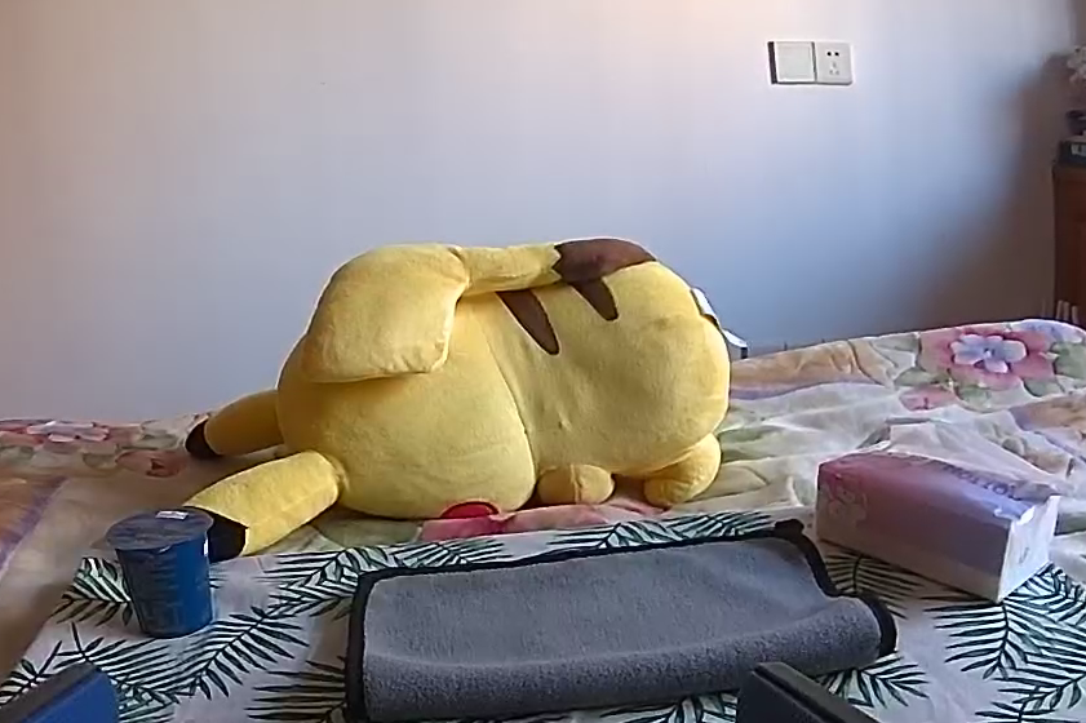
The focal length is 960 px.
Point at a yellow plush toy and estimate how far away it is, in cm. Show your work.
Pixel: (442, 375)
Opposite edges: (437, 246), (466, 501)
Span in the image = √((466 − 437)² + (501 − 246)²) = 257 px
Real span ≈ 20.6 cm
Depth = focal length × real span / span in the image = 960 × 20.6 / 257 = 76.9 cm
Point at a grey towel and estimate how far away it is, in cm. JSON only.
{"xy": [635, 625], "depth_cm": 51.9}
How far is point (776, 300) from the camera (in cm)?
174.1
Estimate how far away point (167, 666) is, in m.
0.528
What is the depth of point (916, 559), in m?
0.550
